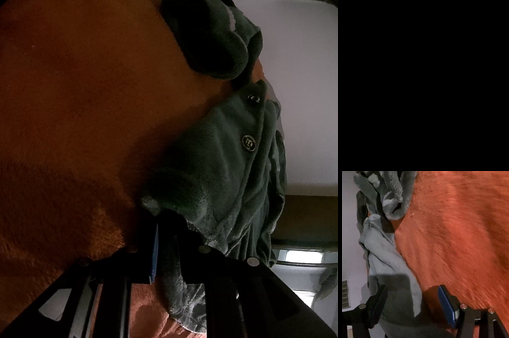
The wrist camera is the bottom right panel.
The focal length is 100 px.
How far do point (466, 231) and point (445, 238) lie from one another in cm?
2.8

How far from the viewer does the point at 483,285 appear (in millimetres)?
83

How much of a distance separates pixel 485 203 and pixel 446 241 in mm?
62

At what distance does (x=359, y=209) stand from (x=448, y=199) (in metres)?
0.696

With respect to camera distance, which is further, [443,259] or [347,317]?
[443,259]

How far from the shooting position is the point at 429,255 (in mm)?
137

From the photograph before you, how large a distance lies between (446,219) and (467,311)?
9.3 centimetres

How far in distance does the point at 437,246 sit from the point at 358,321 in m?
0.115

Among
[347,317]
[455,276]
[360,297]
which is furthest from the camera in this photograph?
[360,297]

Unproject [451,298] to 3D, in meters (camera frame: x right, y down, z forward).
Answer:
(0.025, 0.041, 0.085)

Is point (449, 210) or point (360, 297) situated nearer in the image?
point (449, 210)

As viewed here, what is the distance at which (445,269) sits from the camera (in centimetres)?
11.9

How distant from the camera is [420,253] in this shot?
0.493ft

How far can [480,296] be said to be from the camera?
8.5cm

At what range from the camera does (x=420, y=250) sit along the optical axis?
5.89 inches

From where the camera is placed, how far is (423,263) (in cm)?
14.7

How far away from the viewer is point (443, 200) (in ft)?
0.341

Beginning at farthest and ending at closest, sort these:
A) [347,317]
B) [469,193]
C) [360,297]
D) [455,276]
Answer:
[360,297] > [455,276] > [469,193] > [347,317]

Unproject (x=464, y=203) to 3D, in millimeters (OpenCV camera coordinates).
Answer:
(41, -52, 87)

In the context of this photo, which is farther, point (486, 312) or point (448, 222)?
point (448, 222)

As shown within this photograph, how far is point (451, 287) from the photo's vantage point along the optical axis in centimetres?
11.4

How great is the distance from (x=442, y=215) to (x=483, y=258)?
0.065 m

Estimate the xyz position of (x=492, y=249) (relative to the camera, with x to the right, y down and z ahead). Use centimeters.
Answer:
(6.0, -0.5, 7.4)
